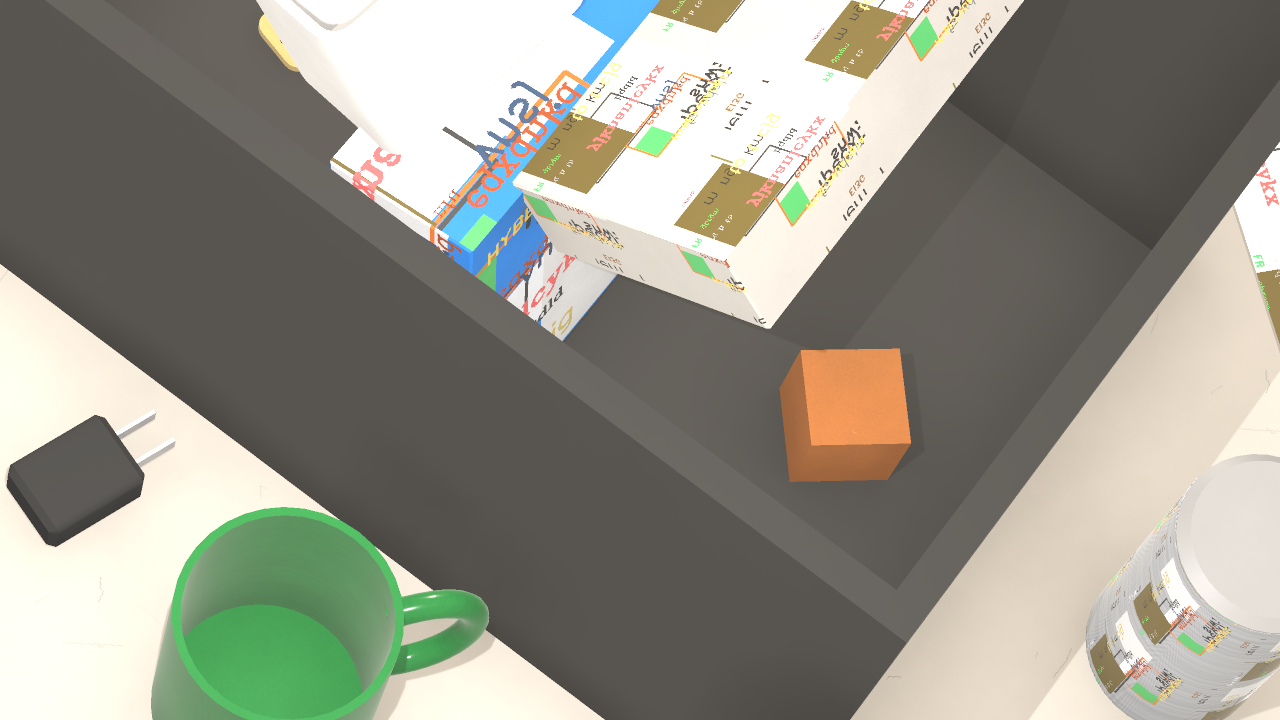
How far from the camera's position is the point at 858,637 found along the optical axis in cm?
132.4

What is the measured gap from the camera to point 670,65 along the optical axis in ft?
4.63

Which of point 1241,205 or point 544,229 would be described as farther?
point 1241,205

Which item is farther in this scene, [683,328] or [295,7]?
[683,328]

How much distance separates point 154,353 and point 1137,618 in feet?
1.20

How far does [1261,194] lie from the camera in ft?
7.98

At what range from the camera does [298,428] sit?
1.48 m

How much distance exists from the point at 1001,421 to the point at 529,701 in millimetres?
215

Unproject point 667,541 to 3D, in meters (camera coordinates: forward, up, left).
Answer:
(1.358, -0.059, -0.009)

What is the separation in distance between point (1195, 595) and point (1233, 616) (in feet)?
0.05

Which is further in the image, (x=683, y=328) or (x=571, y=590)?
(x=683, y=328)

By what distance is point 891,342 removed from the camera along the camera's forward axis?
1.59 meters

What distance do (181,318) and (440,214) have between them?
0.12m

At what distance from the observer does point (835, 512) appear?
155.5 centimetres

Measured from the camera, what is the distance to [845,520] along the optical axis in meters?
1.55

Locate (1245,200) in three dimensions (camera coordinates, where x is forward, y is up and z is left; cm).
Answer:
(242.8, 9.2, -35.0)

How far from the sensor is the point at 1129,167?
1.59 metres
